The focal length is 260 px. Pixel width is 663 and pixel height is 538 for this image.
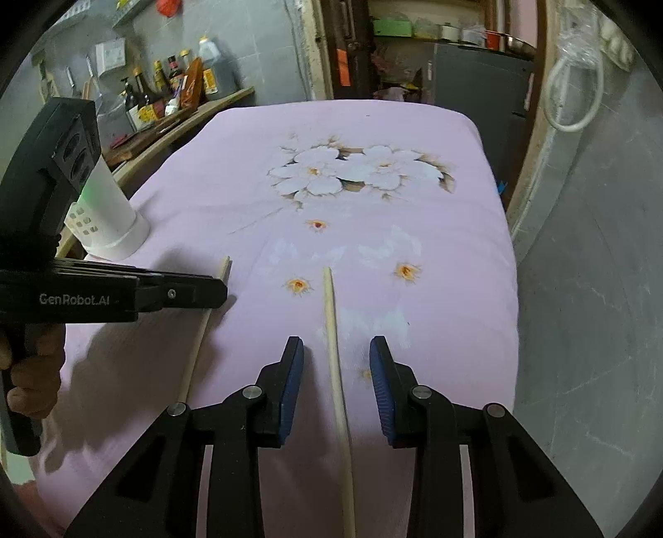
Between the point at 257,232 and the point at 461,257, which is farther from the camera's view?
the point at 257,232

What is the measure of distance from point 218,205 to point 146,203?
150 mm

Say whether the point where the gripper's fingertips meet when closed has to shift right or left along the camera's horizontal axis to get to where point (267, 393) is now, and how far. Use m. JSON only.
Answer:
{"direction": "left", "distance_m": 0.023}

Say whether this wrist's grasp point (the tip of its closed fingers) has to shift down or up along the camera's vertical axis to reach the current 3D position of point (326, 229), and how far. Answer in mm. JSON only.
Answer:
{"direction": "up", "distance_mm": 72}

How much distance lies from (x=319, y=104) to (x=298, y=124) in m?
0.080

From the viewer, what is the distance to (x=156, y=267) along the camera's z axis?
0.612ft

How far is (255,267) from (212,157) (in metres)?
0.243

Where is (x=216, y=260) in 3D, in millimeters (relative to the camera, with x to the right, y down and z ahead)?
(-88, -14, 178)

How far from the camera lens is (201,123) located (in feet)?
1.793

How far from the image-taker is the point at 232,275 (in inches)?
6.56

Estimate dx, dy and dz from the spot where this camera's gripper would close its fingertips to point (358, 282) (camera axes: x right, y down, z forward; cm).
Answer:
(1.4, -3.4, 2.1)

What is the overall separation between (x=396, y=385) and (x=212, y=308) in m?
0.115

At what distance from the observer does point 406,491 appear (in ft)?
0.267

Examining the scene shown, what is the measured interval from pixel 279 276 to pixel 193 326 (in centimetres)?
6.6

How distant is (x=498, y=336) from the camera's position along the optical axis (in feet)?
0.396

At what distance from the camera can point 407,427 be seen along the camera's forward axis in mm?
66

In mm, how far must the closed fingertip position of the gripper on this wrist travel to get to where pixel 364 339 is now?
16

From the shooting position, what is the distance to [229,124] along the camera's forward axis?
1.211 ft

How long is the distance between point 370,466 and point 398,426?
4.6 cm

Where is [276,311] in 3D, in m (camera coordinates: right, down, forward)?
(-0.033, 0.019, 0.146)

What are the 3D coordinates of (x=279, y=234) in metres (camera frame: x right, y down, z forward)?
(-0.040, -0.033, 0.184)

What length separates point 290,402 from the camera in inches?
3.24

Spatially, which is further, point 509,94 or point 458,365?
point 509,94

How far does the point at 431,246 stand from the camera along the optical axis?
0.162m

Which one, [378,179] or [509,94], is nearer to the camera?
[378,179]

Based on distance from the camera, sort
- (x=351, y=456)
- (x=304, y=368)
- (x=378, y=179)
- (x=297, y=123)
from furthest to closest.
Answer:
(x=297, y=123) > (x=378, y=179) > (x=304, y=368) > (x=351, y=456)

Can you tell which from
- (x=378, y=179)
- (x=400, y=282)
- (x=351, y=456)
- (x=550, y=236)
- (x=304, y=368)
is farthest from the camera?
(x=550, y=236)
